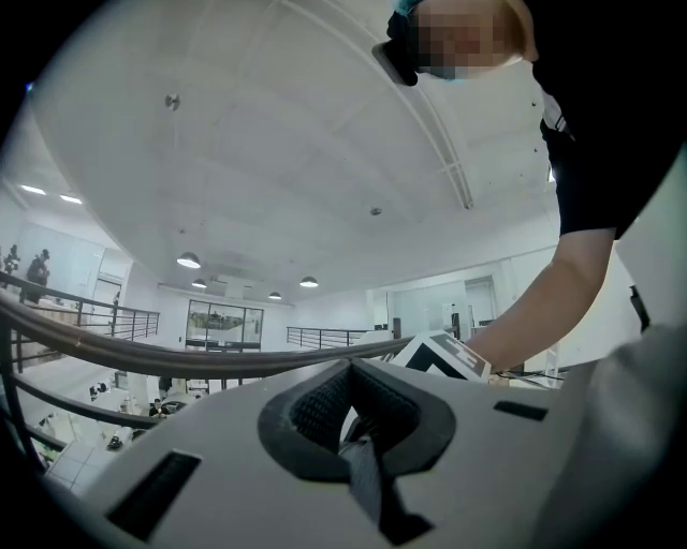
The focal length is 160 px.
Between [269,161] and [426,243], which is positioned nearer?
[269,161]

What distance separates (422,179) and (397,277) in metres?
2.32

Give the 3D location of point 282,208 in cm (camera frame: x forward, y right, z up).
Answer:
(353.7, -145.0, 158.4)

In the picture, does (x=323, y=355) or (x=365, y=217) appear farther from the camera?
(x=365, y=217)

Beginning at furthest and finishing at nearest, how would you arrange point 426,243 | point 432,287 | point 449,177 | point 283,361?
point 432,287 > point 426,243 > point 449,177 > point 283,361

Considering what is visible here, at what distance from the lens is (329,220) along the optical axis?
4013 millimetres

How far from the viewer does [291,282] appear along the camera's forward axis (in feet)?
23.69

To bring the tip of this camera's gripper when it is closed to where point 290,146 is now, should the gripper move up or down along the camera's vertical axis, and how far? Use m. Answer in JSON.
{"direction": "up", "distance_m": 2.143}

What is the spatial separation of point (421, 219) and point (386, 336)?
3.02 m

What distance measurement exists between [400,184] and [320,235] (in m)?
2.57

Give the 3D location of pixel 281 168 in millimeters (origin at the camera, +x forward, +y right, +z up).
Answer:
(2543, -1141, 1952)

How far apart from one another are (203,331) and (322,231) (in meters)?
5.97

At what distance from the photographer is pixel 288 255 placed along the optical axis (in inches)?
218.69

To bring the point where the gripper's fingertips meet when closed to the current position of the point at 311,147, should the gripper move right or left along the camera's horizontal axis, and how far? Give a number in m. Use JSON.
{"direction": "left", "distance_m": 0.529}

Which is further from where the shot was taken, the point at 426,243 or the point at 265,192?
the point at 426,243

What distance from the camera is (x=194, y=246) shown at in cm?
426.7

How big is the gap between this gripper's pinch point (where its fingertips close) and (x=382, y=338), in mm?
3763

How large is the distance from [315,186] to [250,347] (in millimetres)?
6299

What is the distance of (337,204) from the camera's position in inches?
137.37

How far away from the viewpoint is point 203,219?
339.9 centimetres

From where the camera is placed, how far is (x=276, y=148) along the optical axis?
2147mm

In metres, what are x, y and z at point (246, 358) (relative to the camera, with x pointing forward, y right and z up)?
(0.458, -0.327, -0.279)

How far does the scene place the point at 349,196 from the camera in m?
3.27

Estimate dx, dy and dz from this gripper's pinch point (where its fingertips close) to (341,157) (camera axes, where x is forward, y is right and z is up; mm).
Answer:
(2194, -47, 1993)

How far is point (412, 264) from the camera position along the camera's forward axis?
148.75 inches

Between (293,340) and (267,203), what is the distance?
206.94 inches

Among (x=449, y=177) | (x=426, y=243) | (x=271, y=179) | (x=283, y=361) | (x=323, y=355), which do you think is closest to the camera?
(x=283, y=361)
